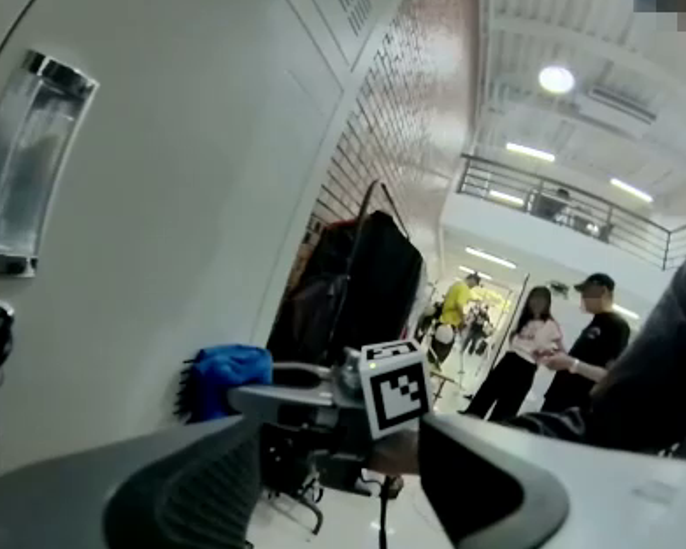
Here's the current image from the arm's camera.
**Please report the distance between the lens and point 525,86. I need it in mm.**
3620

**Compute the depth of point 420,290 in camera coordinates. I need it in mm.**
1143

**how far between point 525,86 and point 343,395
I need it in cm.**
580.8

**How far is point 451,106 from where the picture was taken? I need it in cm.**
277.1

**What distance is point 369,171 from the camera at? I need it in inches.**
57.5

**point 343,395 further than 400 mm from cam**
no

